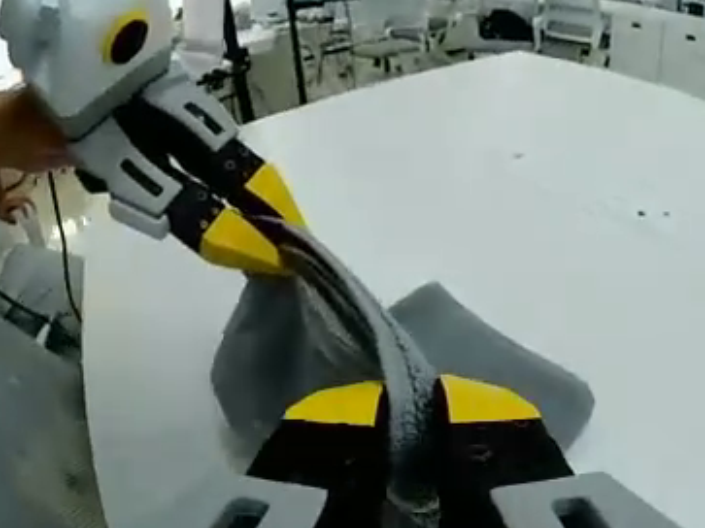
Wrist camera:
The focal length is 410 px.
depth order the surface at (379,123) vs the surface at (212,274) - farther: the surface at (379,123)
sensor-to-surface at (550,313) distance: 12.4 inches
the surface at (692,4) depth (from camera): 123.6 inches
